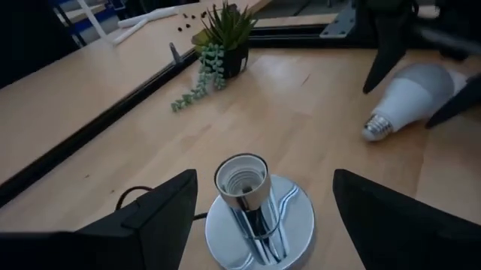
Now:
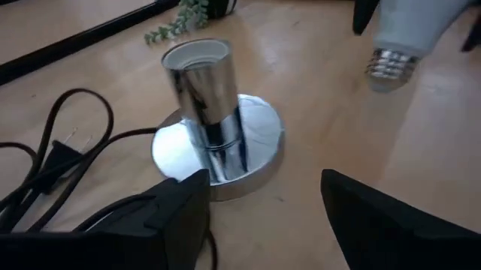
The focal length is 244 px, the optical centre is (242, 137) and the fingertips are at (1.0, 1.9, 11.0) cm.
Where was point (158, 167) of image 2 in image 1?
[214, 257]
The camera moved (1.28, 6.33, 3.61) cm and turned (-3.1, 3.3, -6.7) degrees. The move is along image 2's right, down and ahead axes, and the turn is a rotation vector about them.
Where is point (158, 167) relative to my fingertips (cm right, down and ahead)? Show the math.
In image 1: (214, 257)
Lens distortion: small
Without the rotation = (214, 257) rotated by (3.1, -3.3, 6.7) degrees = (188, 237)
Disparity in y = 237 - 167 = 70 px
Pixels from centre = 237 - 137 = 100 px
Depth = (focal length * move down - pixels from centre * move ahead) / disparity = (244 * 6.33 - 100 * 3.61) / 70 = (1544.52 - 361) / 70 = 1183.52 / 70 = 16.9 cm
Right of the camera = (x - centre x) * depth / focal length = (158 - 242) * 16.9 / 244 = -5.8 cm
Down from the camera = (y - centre y) * depth / focal length = (167 - 137) * 16.9 / 244 = 2.1 cm
Offset = (right, down, depth) - fingertips = (-5.8, 2.1, 16.9) - (1.0, 1.9, 11.0) = (-6.8, 0.2, 5.9) cm
Between the fingers? no
